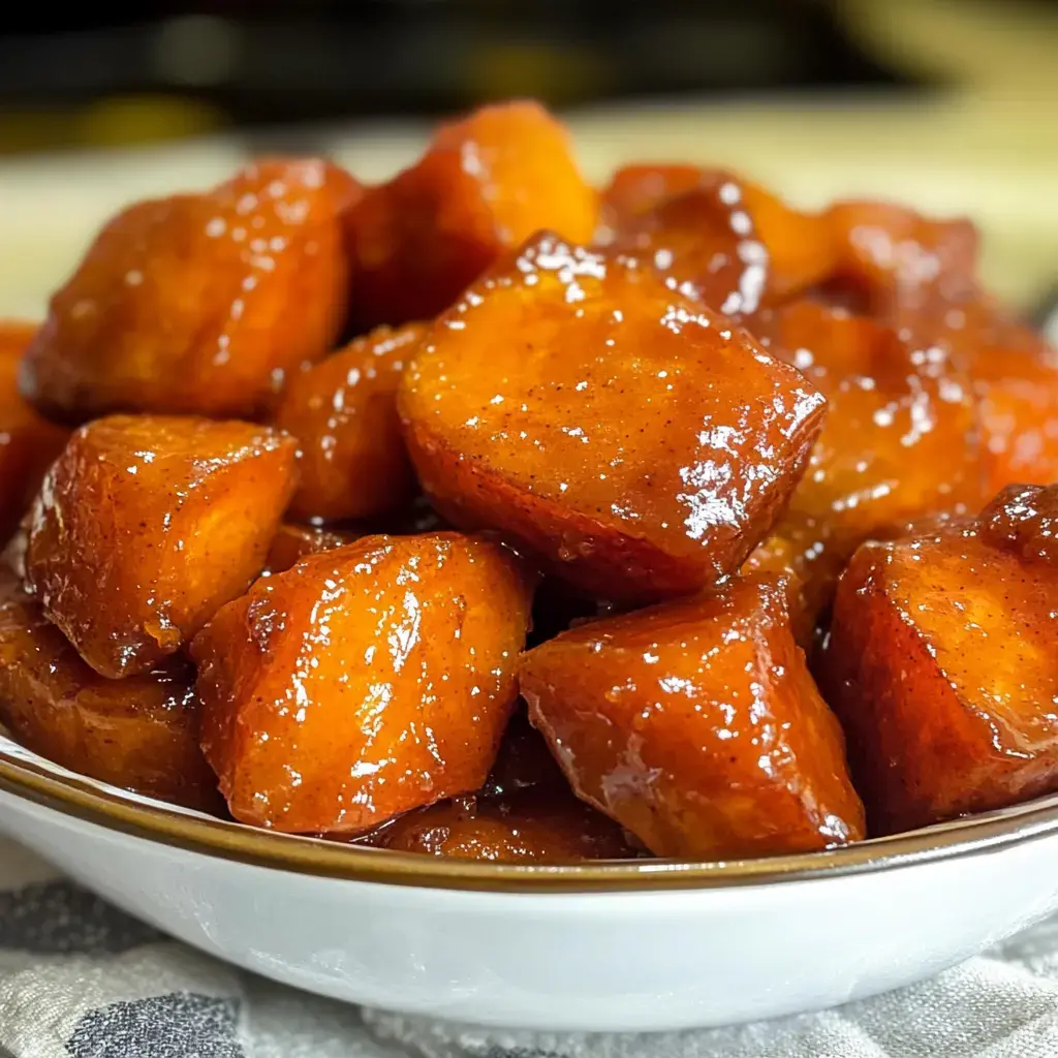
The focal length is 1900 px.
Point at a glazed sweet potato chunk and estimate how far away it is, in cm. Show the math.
Pixel: (604, 425)
Opposite edges: (421, 351), (788, 494)
Span in the image = √((788 - 421)² + (494 - 351)²) = 394 px
Real span ≈ 4.2 cm
Distance = focal length · real span / span in the image = 1900 · 4.2 / 394 = 20.3 cm
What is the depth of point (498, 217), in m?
0.25
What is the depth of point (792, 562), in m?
0.22
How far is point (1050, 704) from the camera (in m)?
0.19
